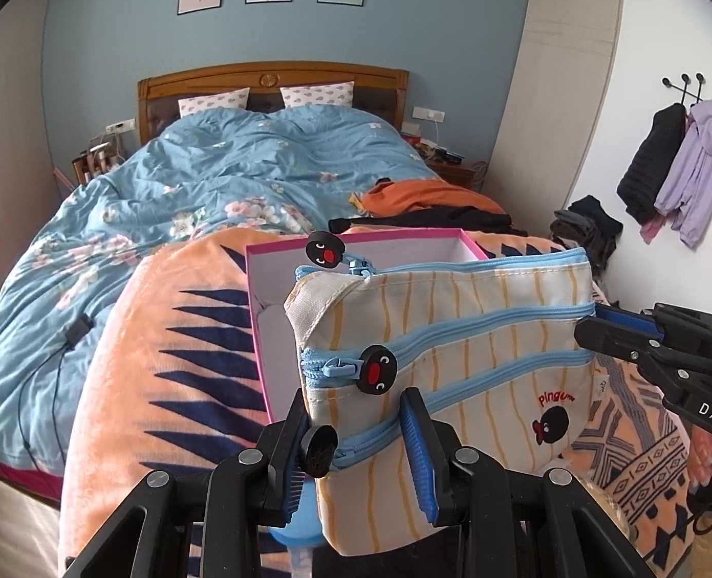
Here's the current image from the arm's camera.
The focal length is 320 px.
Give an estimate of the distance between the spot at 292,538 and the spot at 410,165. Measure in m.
1.252 m
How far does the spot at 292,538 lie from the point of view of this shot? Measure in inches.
7.6 in
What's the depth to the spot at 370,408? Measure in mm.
100 mm
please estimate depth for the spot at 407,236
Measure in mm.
397 mm
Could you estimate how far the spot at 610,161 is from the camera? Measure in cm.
120.6 cm
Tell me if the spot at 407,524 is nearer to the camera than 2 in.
no
